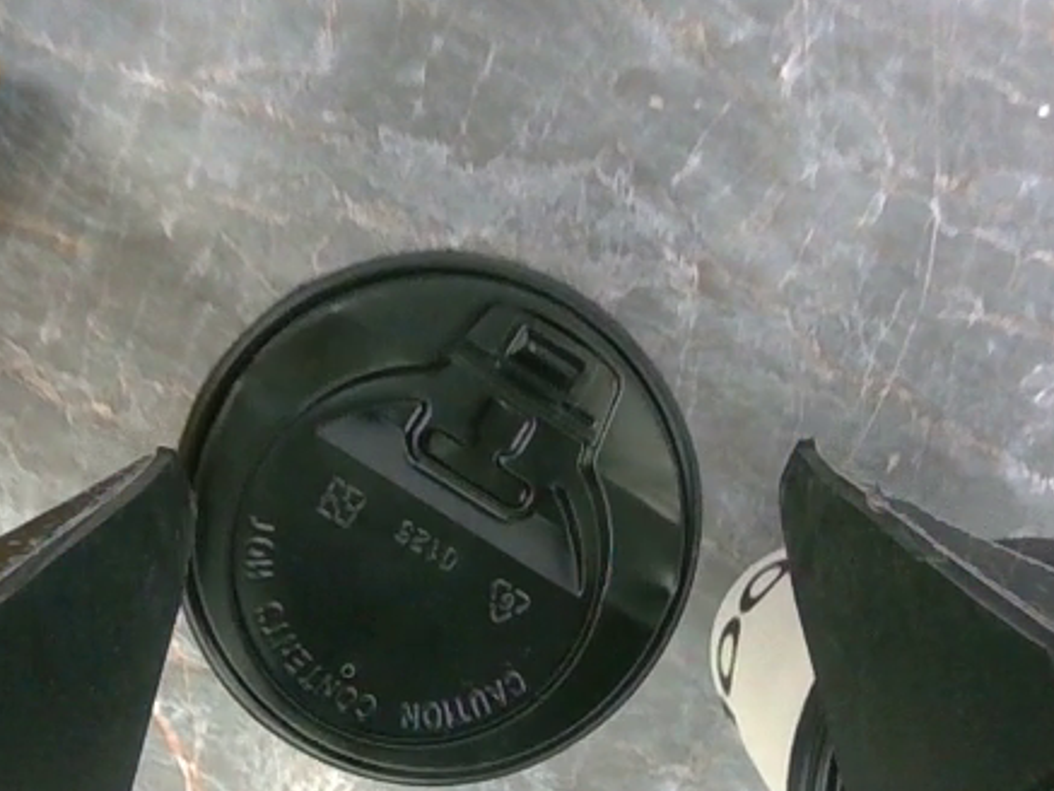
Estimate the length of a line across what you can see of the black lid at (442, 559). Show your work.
Physical size ~ 8.5 cm
Edges: (433, 254), (450, 781)
Size in the image = sqrt((450 - 433)**2 + (781 - 254)**2) = 527 px
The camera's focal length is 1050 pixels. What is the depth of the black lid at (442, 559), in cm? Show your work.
Distance = focal length * physical size / size in the image = 1050 * 8.5 / 527 = 16.9 cm
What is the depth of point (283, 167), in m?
0.283
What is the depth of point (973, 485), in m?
0.297
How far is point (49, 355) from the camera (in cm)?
27.7
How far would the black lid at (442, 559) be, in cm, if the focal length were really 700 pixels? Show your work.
Distance = focal length * physical size / size in the image = 700 * 8.5 / 527 = 11.3 cm
